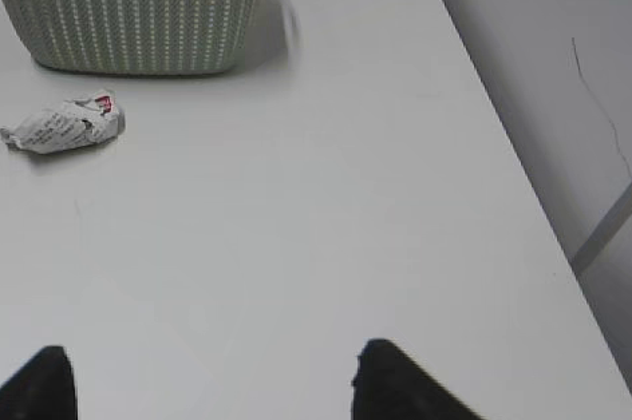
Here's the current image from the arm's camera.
Lining the jaws up with the basket seen at x=129, y=18 requires a translation of 56 mm left and 36 mm up.
The distance from the fingertips to the waste paper seen at x=64, y=127 is 361 mm.
The axial distance from the jaws to the basket seen at x=129, y=18 is 395 mm.
